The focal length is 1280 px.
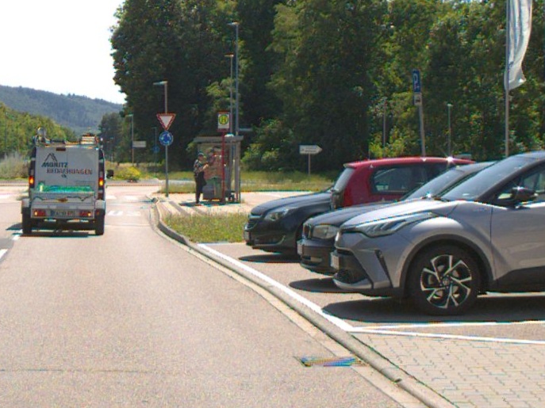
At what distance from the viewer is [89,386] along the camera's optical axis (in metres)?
8.83

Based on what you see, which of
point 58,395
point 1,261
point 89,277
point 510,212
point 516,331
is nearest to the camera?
point 58,395

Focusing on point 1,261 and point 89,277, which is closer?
point 89,277

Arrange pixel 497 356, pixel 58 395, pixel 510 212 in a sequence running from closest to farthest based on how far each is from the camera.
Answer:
pixel 58 395 < pixel 497 356 < pixel 510 212

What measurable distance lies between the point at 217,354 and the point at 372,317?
260 cm

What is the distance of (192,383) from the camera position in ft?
30.1

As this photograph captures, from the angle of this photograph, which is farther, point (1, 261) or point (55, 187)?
point (55, 187)

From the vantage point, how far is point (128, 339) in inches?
449

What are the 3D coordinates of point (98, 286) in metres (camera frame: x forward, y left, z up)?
(16.18, 2.20, -1.01)

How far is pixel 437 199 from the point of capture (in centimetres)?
1414

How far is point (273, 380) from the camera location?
9.45m

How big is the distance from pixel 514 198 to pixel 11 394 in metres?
6.15

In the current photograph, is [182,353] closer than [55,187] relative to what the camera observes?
Yes

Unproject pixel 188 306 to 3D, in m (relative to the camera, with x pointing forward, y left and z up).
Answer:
(14.10, 0.92, -1.08)

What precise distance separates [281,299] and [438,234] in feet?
8.84

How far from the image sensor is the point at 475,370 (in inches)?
384

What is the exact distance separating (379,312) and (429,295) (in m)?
0.61

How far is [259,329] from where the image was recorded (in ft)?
40.3

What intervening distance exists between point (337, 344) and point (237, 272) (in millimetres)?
6950

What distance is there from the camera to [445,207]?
12.9 m

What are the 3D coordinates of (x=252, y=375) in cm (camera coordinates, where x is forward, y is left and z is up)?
(964, 15, -122)

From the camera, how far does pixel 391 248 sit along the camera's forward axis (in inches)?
505

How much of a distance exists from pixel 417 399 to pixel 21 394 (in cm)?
264
